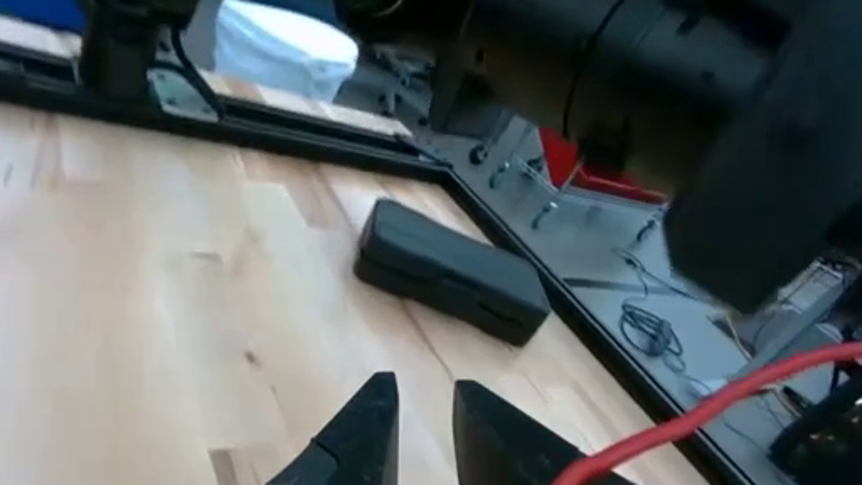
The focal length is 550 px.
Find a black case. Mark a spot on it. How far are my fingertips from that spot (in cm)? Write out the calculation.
Where the fingertips would meet: at (429, 398), depth ≈ 10.9 cm
Black case: at (420, 260), depth ≈ 41.2 cm
Forward = object depth - fingertip depth = 41.2 - 10.9 = 30.3 cm
Right of the fingertips ≈ 2.2 cm
Down from the fingertips ≈ -5.3 cm
Straight-line distance = sqrt(forward^2 + right^2 + down^2) = sqrt(30.3^2 + 2.2^2 + (-5.3)^2) = 30.8 cm
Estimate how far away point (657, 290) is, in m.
2.968
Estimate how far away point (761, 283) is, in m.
0.088
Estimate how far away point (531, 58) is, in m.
0.174
